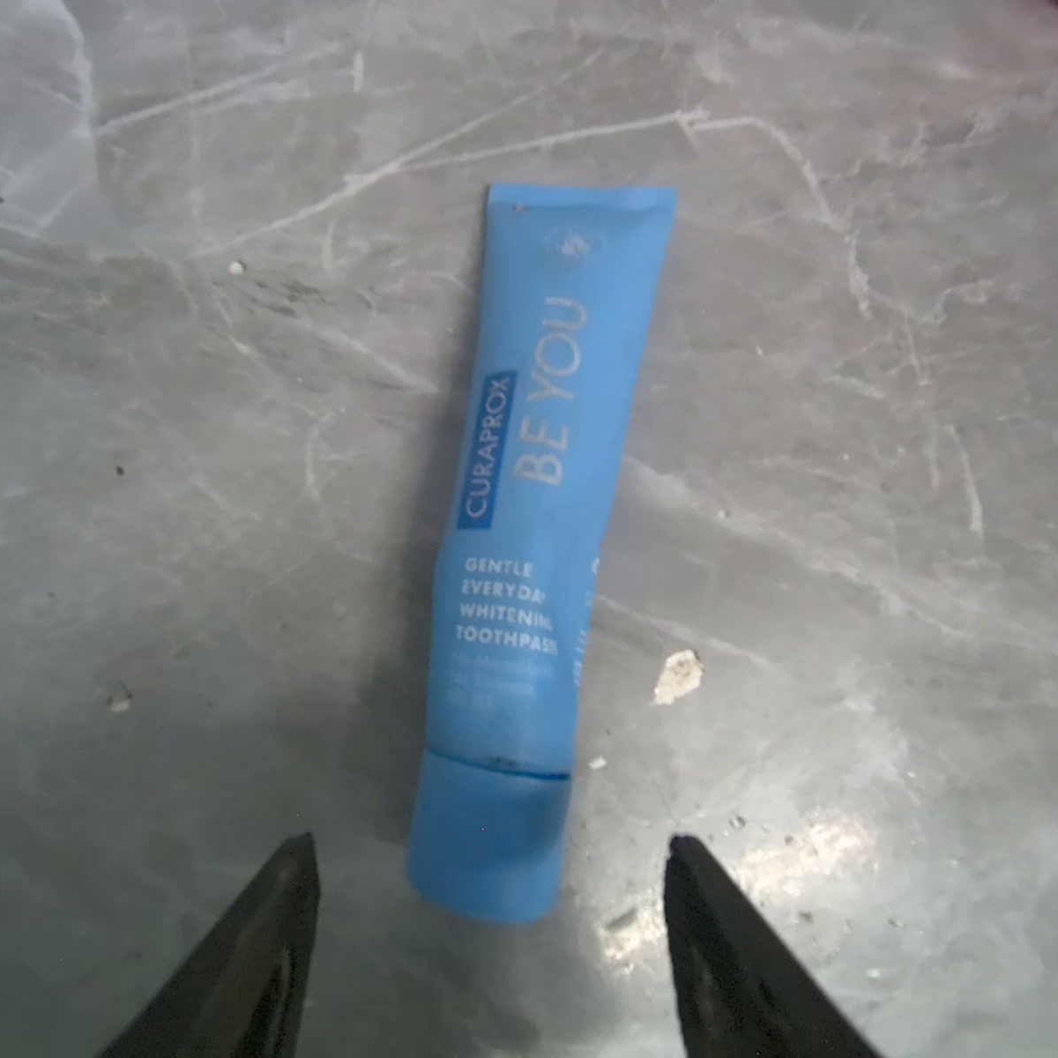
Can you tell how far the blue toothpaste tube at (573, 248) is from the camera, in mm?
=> Maybe 136 millimeters.
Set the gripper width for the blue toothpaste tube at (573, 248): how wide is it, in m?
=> Somewhere near 0.03 meters.
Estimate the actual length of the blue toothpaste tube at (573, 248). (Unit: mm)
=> Estimated 153 millimeters.
